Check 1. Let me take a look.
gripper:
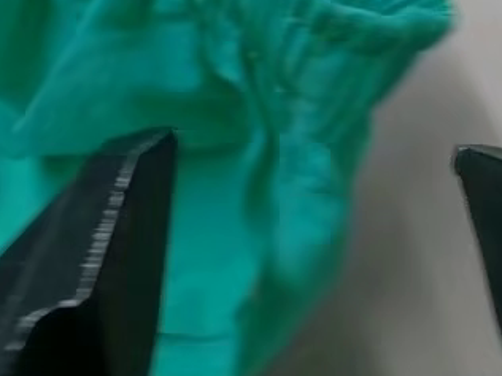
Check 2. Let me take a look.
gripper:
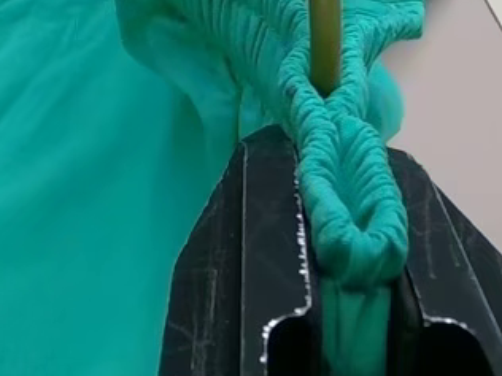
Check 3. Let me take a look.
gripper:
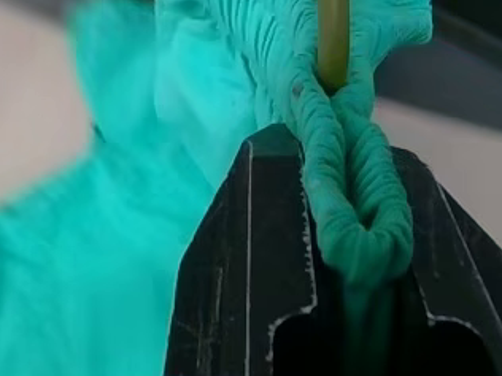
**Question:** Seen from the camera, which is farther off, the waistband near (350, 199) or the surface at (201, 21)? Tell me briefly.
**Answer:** The surface at (201, 21), it's more distant.

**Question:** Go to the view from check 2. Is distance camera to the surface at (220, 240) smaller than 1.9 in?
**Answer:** no

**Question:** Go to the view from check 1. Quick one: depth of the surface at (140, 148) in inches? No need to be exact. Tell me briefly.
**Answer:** The depth is 3 in.

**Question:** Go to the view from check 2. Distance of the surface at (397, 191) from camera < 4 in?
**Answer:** yes

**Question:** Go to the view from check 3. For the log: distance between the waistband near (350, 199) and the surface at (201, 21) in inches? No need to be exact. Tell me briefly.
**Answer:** The distance is about 3 in.

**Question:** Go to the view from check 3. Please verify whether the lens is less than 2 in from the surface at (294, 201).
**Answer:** no

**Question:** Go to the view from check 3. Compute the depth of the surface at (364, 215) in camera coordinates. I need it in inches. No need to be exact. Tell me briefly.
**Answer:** About 3 in.

